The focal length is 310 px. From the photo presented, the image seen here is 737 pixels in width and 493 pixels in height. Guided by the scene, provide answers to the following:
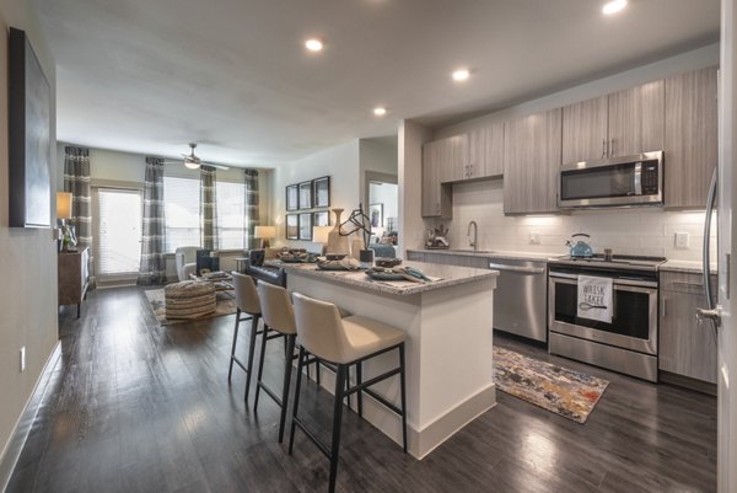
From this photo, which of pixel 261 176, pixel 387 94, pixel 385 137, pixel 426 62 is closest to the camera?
pixel 426 62

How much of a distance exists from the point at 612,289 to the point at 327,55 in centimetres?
321

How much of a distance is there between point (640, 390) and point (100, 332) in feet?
17.9

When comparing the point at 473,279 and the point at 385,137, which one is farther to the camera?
the point at 385,137

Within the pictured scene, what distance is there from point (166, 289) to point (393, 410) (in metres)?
3.82

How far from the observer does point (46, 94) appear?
228 cm

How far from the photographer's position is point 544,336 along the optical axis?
3.14 meters

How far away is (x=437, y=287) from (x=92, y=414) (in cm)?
242

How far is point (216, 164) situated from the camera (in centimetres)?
760

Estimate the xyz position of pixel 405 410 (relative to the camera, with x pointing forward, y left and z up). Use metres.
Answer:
(1.77, -0.21, -0.92)

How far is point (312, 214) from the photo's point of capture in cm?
676

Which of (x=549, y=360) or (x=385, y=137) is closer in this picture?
(x=549, y=360)

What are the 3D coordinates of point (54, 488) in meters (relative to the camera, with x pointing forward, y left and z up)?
(1.49, 1.50, -1.16)

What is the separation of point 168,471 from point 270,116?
13.4ft

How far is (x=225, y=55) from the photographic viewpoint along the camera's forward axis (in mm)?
2816

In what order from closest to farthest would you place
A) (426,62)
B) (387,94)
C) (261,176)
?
(426,62)
(387,94)
(261,176)

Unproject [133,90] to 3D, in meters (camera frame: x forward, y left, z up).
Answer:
(3.55, 2.67, 1.77)

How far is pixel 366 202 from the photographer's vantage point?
221 inches

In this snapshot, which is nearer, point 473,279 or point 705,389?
point 473,279

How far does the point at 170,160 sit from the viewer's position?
7.11 meters

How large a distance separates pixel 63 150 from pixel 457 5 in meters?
7.53

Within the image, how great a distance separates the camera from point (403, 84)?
3.35 meters

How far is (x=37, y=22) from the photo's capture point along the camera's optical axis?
231 centimetres
